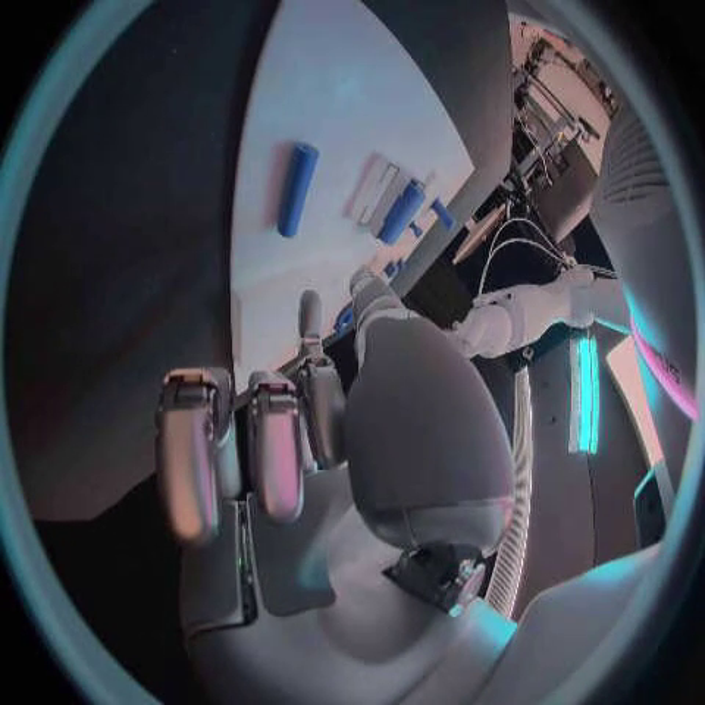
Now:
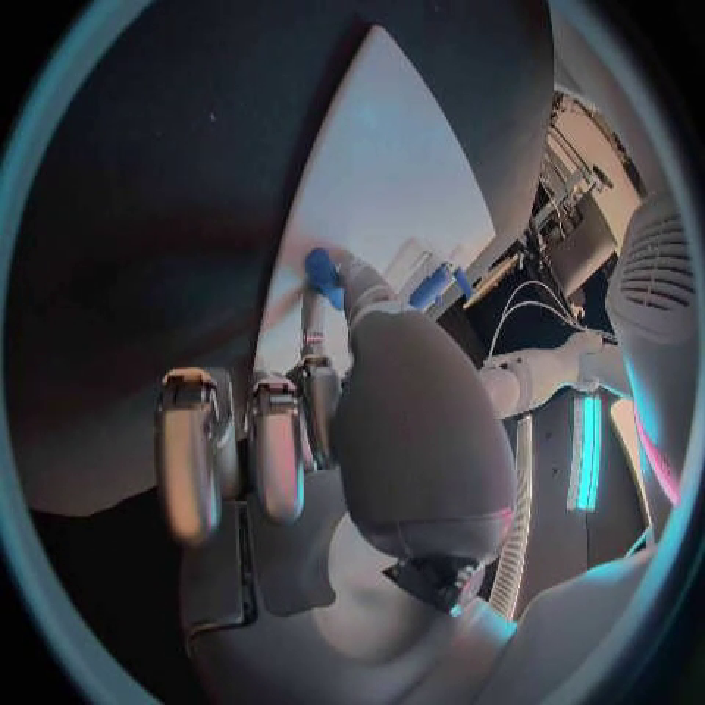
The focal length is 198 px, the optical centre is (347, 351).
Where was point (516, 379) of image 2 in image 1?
[507, 316]
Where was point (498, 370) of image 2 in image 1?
[488, 308]
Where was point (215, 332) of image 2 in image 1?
[185, 261]
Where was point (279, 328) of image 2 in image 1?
[249, 254]
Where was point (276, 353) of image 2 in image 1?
[251, 287]
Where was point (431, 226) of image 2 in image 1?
[395, 143]
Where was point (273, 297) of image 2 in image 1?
[238, 215]
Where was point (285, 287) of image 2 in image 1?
[249, 203]
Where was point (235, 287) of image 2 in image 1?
[200, 206]
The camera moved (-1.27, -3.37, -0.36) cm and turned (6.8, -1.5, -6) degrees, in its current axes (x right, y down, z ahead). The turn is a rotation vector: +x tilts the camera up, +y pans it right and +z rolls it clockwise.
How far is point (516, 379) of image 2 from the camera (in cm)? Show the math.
Same point in image 1: (507, 316)
Lens distortion: too large to triangulate
Estimated depth ≈ 31.1 cm
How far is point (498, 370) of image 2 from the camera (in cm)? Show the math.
Same point in image 1: (488, 308)
Lens distortion: too large to triangulate
Estimated depth ≈ 33.3 cm
